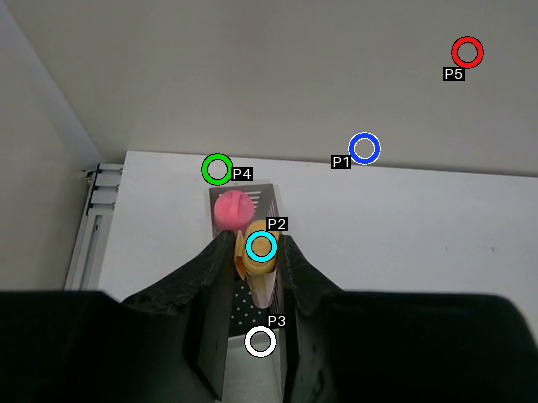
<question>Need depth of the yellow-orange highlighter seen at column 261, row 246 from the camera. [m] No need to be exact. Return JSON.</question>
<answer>{"value_m": 0.13}</answer>
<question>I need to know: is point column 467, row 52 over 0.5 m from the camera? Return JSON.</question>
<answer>{"value": false}</answer>
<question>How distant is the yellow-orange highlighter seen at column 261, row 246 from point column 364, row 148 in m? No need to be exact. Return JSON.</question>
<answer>{"value_m": 0.43}</answer>
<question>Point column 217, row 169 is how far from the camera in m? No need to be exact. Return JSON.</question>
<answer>{"value_m": 0.51}</answer>
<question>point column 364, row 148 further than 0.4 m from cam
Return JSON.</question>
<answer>{"value": true}</answer>
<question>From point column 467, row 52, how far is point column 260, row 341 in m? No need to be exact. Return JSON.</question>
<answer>{"value_m": 0.41}</answer>
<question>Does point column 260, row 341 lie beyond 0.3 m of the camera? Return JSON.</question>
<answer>{"value": true}</answer>
